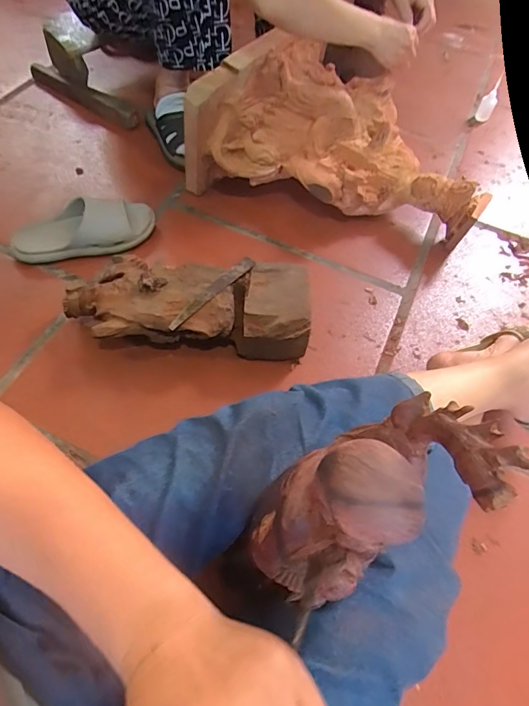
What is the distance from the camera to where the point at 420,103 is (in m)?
1.06

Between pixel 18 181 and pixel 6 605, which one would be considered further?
pixel 18 181

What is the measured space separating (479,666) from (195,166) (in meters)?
0.88

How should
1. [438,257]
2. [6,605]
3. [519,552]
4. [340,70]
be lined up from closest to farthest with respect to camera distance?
[6,605], [519,552], [438,257], [340,70]

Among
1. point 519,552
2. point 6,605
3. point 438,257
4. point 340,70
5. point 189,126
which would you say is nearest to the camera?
point 6,605

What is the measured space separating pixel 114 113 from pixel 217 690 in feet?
3.63

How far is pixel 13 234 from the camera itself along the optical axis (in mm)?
809

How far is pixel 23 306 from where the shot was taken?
2.338 feet

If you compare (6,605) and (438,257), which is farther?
(438,257)

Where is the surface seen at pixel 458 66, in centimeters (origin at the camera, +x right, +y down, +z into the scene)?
(54.9, -81.2, 121.9)

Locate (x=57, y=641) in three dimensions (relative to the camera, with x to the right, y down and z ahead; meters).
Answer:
(-0.157, 0.219, 0.327)

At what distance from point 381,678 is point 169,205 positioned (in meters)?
0.84

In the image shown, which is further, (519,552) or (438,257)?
(438,257)

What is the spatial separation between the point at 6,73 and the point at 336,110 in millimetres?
858

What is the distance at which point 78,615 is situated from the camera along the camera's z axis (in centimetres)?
22.8

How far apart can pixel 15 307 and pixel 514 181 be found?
3.472 ft

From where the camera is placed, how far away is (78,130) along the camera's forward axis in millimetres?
954

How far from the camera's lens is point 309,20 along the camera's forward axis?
27.79 inches

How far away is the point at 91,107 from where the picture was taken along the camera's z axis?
39.31 inches

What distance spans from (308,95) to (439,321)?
473mm

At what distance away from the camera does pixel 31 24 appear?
3.606 feet

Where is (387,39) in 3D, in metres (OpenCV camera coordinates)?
(0.222, -0.565, 0.776)

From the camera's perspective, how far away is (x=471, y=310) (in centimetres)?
78.8
